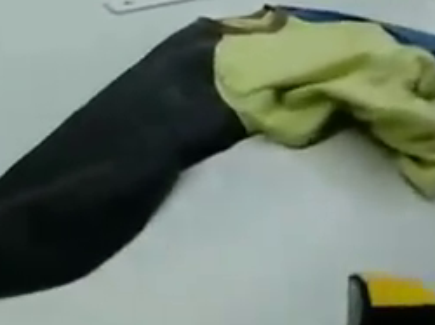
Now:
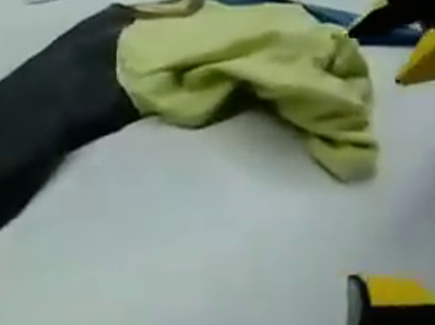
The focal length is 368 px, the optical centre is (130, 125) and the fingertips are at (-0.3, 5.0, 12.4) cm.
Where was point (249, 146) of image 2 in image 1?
[347, 166]
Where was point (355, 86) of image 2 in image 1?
out of view
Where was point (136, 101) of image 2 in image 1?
[245, 120]
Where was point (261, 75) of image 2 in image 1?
[359, 97]
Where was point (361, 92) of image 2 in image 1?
out of view
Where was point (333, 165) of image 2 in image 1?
[422, 185]
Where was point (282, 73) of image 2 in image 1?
[376, 95]
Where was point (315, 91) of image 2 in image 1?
[408, 113]
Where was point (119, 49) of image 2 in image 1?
[216, 66]
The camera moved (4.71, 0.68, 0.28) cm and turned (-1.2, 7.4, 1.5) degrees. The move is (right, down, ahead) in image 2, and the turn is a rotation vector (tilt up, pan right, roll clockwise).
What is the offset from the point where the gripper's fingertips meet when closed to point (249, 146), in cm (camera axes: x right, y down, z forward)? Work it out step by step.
In image 1: (347, 166)
Lens distortion: too large to triangulate
Estimated depth ≈ 26.0 cm
Right of the camera ≈ 8.8 cm
Down from the camera ≈ 1.6 cm
Offset = (right, down, depth) − fingertips = (8.8, 1.6, 26.0) − (-0.3, 5.0, 12.4) = (9.1, -3.4, 13.6) cm
If I closed now, would that point be between the fingertips? no
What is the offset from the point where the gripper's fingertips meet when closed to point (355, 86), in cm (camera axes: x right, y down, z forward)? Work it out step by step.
In image 1: out of view, so can't triangulate
Estimated depth ≈ 26.5 cm
Right of the camera ≈ 18.9 cm
Down from the camera ≈ -3.3 cm
Offset = (right, down, depth) − fingertips = (18.9, -3.3, 26.5) − (-0.3, 5.0, 12.4) = (19.2, -8.3, 14.1) cm
If I closed now, would that point be between the fingertips? no
